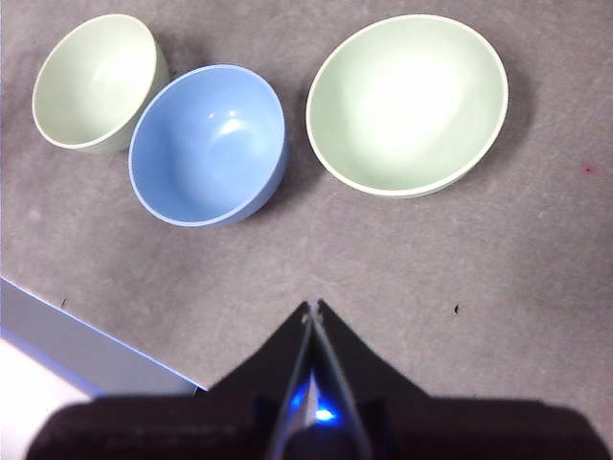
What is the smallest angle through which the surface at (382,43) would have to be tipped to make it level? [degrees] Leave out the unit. 65
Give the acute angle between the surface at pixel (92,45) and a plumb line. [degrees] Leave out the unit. 23
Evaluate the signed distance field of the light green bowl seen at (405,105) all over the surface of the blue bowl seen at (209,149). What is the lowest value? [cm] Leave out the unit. 2.0
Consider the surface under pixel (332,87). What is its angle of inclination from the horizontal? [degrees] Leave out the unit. 65
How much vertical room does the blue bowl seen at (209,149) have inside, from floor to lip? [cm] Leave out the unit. 5.2
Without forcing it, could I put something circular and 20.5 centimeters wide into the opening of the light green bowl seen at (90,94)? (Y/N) N.
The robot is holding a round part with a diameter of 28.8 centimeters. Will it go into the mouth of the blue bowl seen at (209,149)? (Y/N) N.
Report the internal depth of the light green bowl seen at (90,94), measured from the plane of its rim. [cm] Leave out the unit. 5.4
